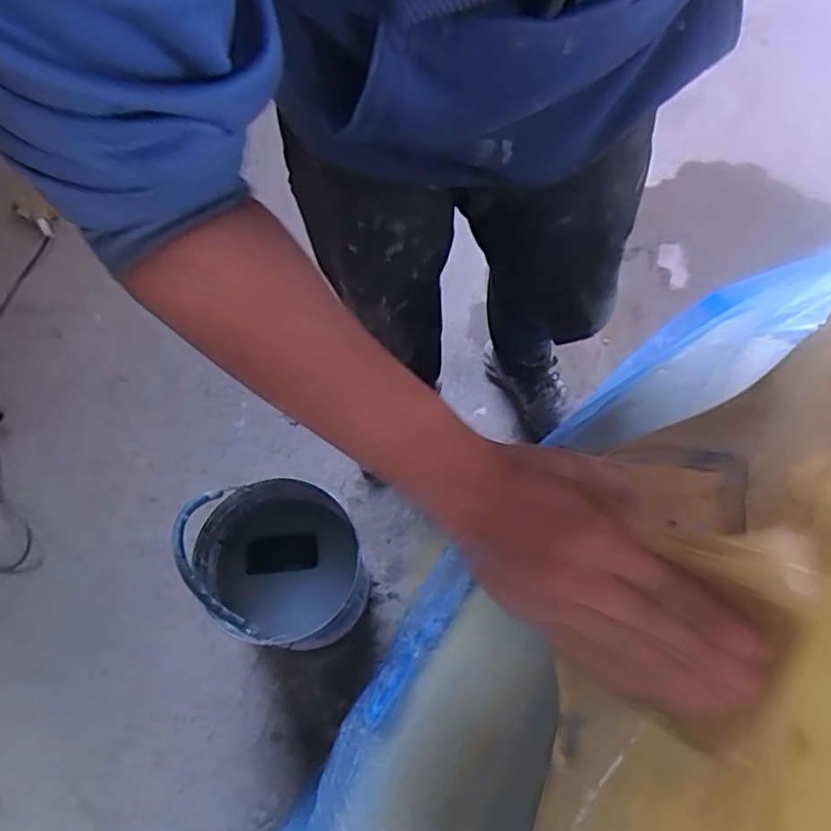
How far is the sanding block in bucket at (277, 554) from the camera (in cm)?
111.4
